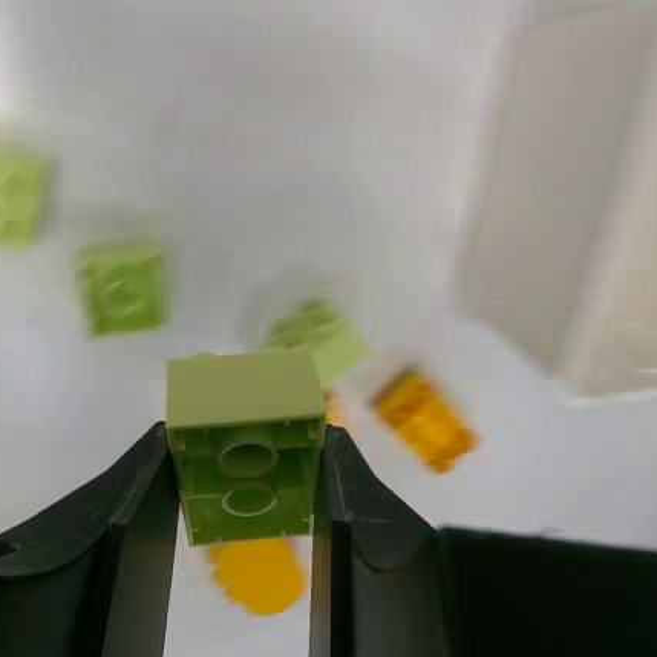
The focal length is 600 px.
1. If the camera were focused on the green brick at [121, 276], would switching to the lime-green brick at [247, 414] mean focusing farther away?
no
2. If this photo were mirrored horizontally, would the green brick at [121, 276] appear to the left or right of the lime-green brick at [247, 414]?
right
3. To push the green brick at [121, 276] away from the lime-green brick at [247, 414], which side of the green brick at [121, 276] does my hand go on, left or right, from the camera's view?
right
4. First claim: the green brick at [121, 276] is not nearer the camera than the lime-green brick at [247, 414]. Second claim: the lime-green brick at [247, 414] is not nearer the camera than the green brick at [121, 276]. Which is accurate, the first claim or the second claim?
the first claim
